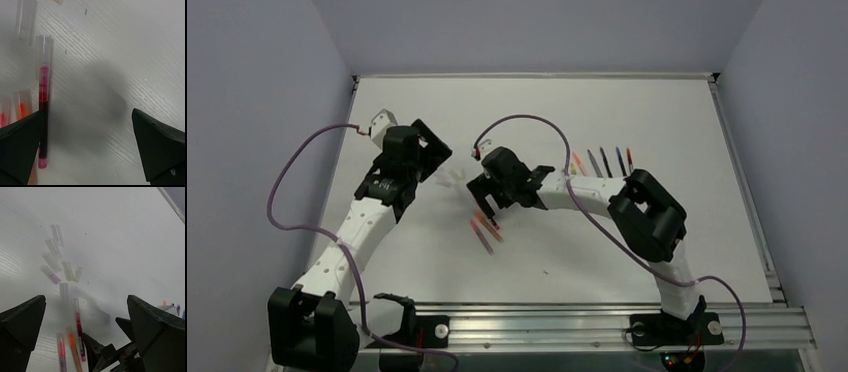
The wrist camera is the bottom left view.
teleop check: sideways distance from claw to the orange pen @ 72,347?
=> 3.6 centimeters left.
Does the TCP fall short of the orange pen @ 72,347 after 2.3 centimeters along its heading? True or false?
=> False.
does the pink pen @ 60,352 fall within 40 centimeters of gripper tips
True or false?
=> True.
